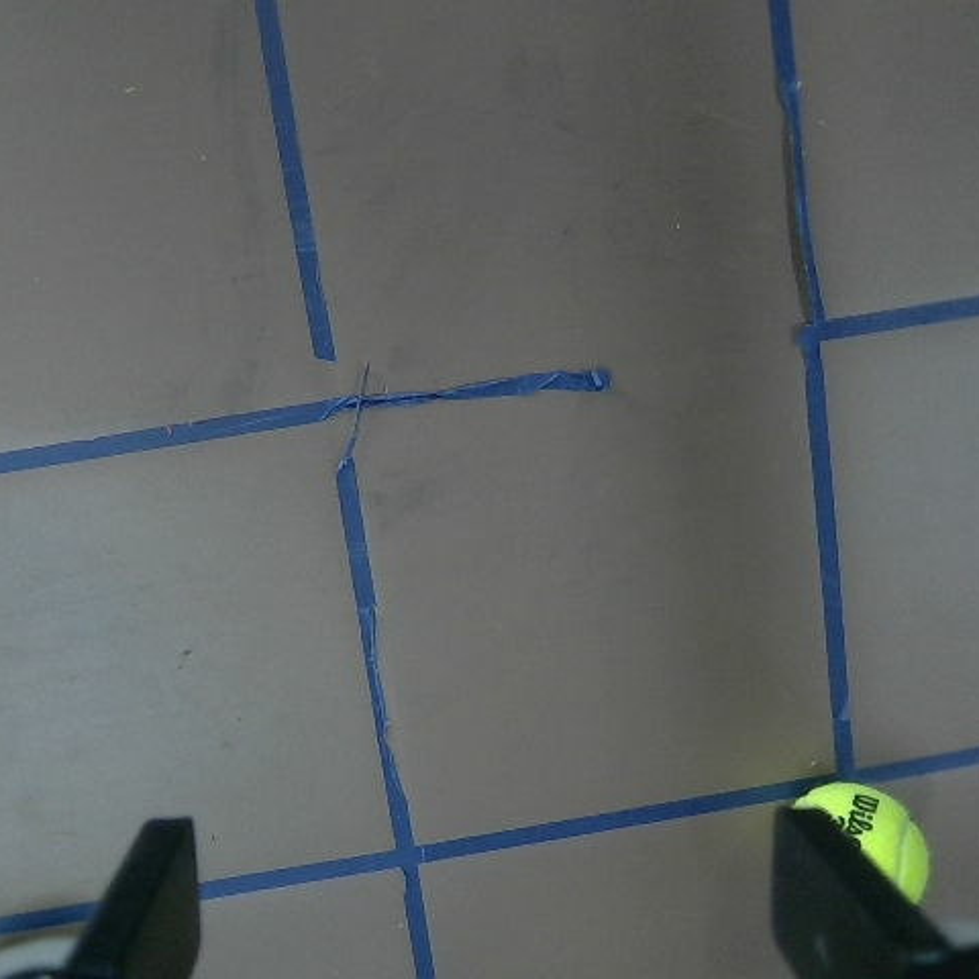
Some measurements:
Under 0.84 metres from my fingertips to the tennis ball?
[A] No
[B] Yes
-> B
